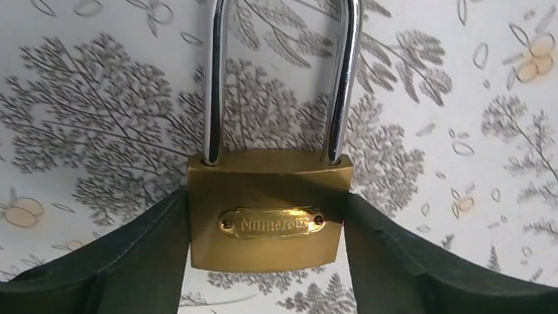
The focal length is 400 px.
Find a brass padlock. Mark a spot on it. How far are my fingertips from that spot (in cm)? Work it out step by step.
Where the fingertips would meet: at (266, 201), depth ≈ 14.9 cm
Brass padlock: at (265, 207), depth ≈ 13.8 cm
Ahead = object depth − fingertip depth = 13.8 − 14.9 = -1.1 cm
Right of the fingertips ≈ 0.0 cm
Down from the fingertips ≈ 0.1 cm
Straight-line distance = √(ahead² + right² + down²) = √((-1.1)² + 0.0² + 0.1²) = 1.1 cm
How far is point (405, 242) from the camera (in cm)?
9.3
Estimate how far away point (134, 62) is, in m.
0.12
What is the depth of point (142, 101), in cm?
12.7
